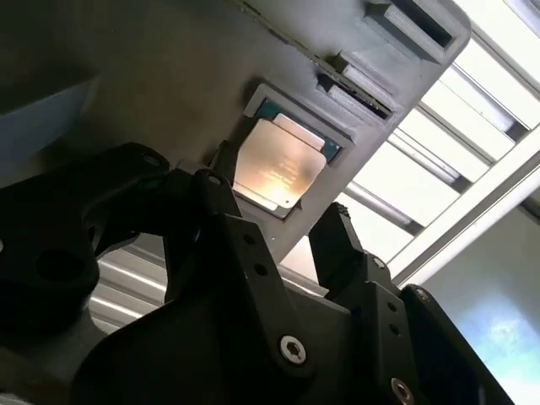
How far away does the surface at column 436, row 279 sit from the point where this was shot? 36.2 cm
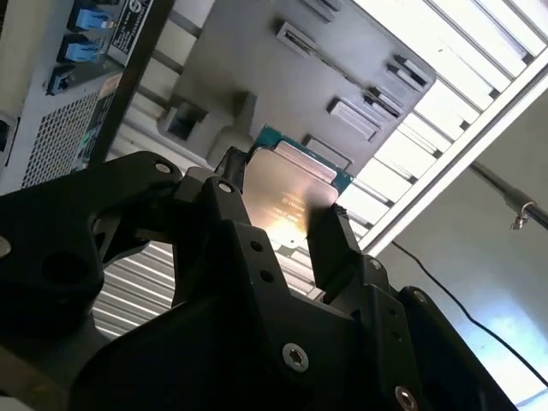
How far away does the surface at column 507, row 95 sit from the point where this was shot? 35.3 cm
